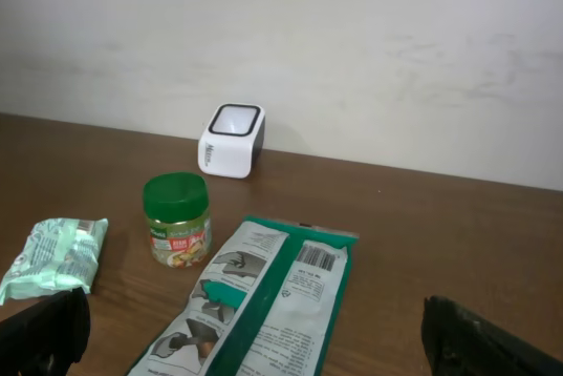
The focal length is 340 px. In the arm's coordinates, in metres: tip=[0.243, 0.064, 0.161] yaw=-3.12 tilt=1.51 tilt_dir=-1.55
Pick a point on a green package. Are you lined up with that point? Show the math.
Green package: at (248, 331)
Spot straight below the gripper: below the image
Gap right in the image ≈ -0.001 m
Gap up in the image ≈ 0.121 m
Image right, in the arm's axes = (cos(yaw), sin(yaw)) = (cos(-3.12), sin(-3.12)) = (-1.000, -0.022)
Image up, in the arm's axes = (-sin(yaw), cos(yaw)) = (0.022, -1.000)
Move = gap right × image right + gap up × image up = -0.001 × (-1.000, -0.022) + 0.121 × (0.022, -1.000) = (0.004, -0.121) m
Target = tip + move = (0.243, 0.064) + (0.004, -0.121) = (0.247, -0.057) m
Distance to move = √(0.004² + (-0.121)²) = 0.121 m
Lined up (within 0.02 m)? 0.121 ≥ 0.02, so no
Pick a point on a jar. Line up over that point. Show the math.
Jar: at (174, 192)
Spot straight below the gripper: below the image
Gap right in the image ≈ -0.075 m
Gap up in the image ≈ 0.229 m
Image right, in the arm's axes = (cos(yaw), sin(yaw)) = (cos(-3.12), sin(-3.12)) = (-1.000, -0.022)
Image up, in the arm's axes = (-sin(yaw), cos(yaw)) = (0.022, -1.000)
Move = gap right × image right + gap up × image up = -0.075 × (-1.000, -0.022) + 0.229 × (0.022, -1.000) = (0.080, -0.227) m
Target = tip + move = (0.243, 0.064) + (0.080, -0.227) = (0.323, -0.163) m
Distance to move = √(0.080² + (-0.227)²) = 0.241 m
Lined up before the move (within 0.02 m)? 0.241 ≥ 0.02, so no
